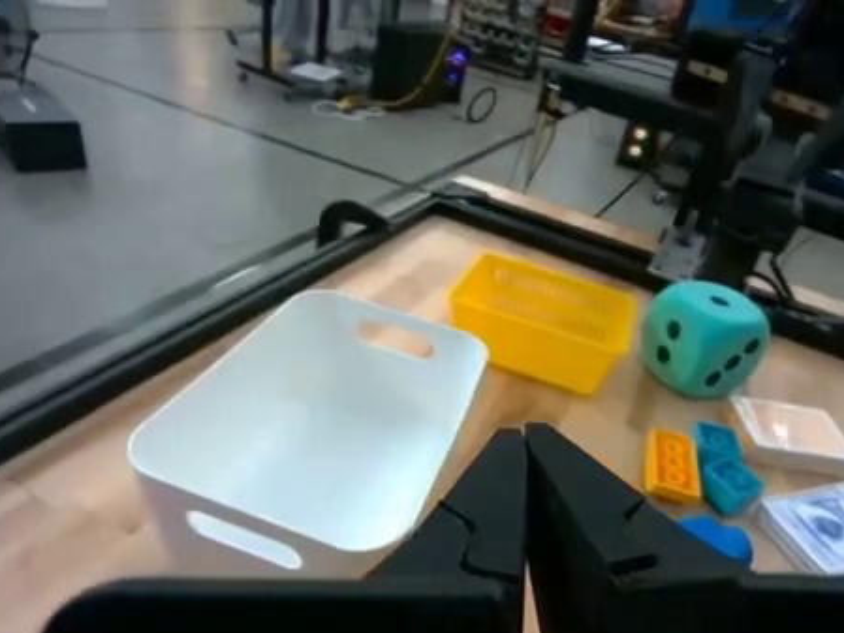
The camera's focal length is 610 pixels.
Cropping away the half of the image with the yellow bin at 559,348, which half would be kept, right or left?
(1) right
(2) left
2
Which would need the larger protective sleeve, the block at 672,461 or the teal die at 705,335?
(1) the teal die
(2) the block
1
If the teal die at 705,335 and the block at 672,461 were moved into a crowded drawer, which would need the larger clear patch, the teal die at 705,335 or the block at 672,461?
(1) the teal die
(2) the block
1
